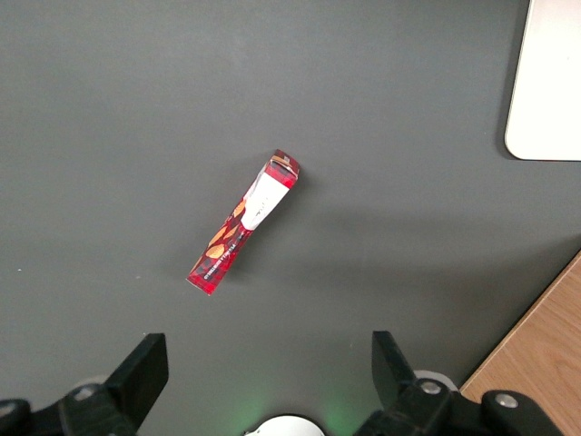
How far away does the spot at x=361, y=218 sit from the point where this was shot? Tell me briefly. 56 centimetres.
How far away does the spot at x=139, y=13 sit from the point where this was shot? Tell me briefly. 49 centimetres.
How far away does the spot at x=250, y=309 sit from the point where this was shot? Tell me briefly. 62 centimetres.
